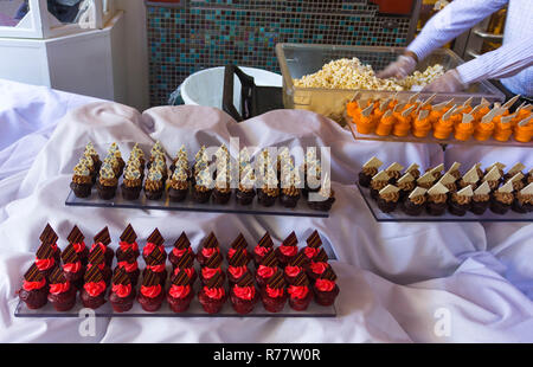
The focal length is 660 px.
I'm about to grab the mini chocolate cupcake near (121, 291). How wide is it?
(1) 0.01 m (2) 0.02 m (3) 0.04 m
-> (3) 0.04 m
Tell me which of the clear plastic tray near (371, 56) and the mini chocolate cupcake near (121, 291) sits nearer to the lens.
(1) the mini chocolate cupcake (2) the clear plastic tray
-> (1) the mini chocolate cupcake
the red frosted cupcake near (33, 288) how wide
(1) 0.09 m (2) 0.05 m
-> (2) 0.05 m
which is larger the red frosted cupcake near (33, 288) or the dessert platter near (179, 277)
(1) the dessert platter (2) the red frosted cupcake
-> (1) the dessert platter
